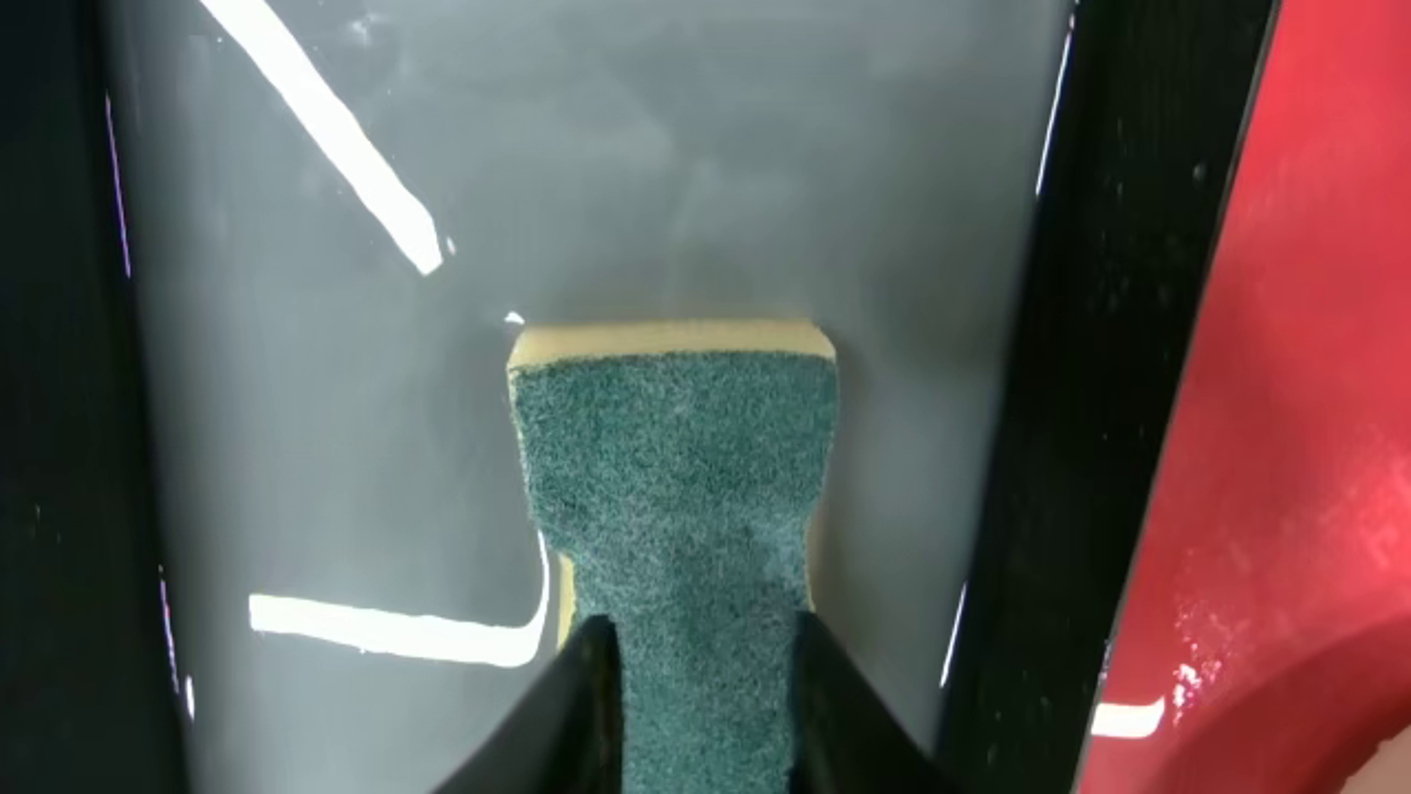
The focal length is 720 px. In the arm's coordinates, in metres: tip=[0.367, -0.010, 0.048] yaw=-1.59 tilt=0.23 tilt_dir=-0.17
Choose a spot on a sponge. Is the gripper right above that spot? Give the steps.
Sponge: pixel (673, 411)
Spot straight below the gripper: (695, 559)
Error right in the image ~ -0.003 m
Error up in the image ~ 0.026 m
Image right, in the arm's axes = (cos(yaw), sin(yaw)) = (cos(-1.59), sin(-1.59)) = (-0.019, -1.000)
Image up, in the arm's axes = (-sin(yaw), cos(yaw)) = (1.000, -0.019)
Move = error right * image right + error up * image up = -0.003 * (-0.019, -1.000) + 0.026 * (1.000, -0.019) = (0.026, 0.003) m
Goal = tip + move = (0.367, -0.010) + (0.026, 0.003) = (0.393, -0.007) m
Distance to move = sqrt(0.026**2 + 0.003**2) = 0.026 m
Lined up (within 0.02 m)? 0.026 >= 0.02, so no
